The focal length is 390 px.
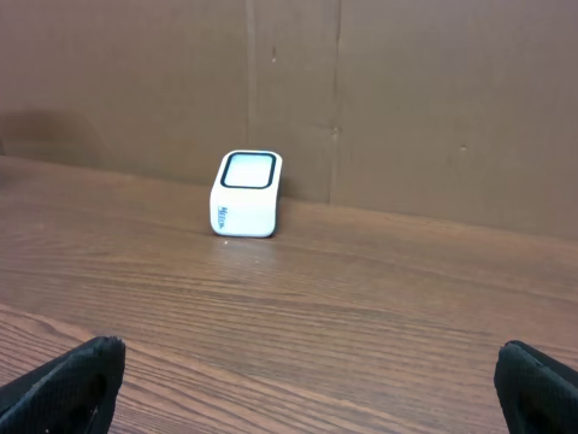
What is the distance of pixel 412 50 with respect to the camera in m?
0.520

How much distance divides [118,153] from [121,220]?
0.246m

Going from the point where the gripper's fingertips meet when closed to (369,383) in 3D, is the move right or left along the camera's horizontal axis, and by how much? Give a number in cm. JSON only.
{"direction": "right", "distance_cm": 6.1}

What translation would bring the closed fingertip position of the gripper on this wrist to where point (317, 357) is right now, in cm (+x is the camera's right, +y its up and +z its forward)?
(2.0, -8.9, 24.9)

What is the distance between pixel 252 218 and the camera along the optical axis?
0.530m

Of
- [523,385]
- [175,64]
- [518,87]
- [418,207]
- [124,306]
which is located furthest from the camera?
[175,64]

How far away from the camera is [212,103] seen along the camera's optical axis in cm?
66.3

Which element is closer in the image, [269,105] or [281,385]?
[281,385]

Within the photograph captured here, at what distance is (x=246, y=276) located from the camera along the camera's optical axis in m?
0.459

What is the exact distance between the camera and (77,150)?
81.8 centimetres

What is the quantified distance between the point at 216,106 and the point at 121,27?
21.0 cm

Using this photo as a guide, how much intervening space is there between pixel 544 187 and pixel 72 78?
2.713 ft

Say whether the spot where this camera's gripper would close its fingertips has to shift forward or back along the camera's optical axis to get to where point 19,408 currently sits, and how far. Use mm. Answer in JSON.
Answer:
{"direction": "back", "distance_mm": 29}

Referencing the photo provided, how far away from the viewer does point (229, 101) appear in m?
0.651

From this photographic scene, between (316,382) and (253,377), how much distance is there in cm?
5.2

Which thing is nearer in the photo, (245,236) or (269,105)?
(245,236)

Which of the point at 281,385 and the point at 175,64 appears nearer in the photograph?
the point at 281,385

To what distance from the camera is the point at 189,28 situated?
0.626 meters

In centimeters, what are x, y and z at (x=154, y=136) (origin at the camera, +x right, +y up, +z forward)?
(-24.7, 14.8, 73.4)

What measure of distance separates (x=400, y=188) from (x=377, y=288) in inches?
8.72

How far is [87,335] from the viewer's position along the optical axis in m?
0.370

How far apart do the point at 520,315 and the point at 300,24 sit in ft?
1.552

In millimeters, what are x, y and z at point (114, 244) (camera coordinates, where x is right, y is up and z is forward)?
(-228, -36, 527)

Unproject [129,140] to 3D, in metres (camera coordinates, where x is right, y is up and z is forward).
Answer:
(-0.303, 0.146, 0.761)

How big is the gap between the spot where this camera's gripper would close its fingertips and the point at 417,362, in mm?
281

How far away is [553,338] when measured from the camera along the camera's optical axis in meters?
0.363

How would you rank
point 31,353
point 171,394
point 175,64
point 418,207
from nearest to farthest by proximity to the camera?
point 171,394, point 31,353, point 418,207, point 175,64
